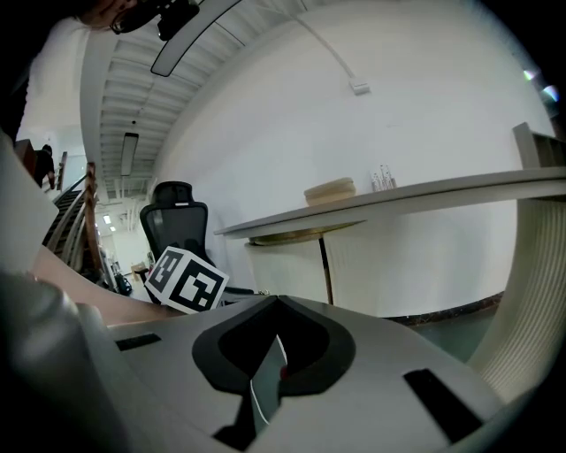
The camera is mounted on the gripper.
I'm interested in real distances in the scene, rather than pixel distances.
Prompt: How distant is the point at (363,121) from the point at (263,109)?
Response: 25.0 inches

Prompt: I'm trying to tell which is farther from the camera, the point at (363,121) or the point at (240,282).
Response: the point at (240,282)

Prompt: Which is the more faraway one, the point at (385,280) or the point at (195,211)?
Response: the point at (195,211)

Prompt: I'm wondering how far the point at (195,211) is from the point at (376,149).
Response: 46.3 inches

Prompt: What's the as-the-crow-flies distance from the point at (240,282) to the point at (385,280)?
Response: 41.7 inches

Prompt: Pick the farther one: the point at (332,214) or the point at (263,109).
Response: the point at (263,109)

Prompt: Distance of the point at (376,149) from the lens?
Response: 19.1 inches

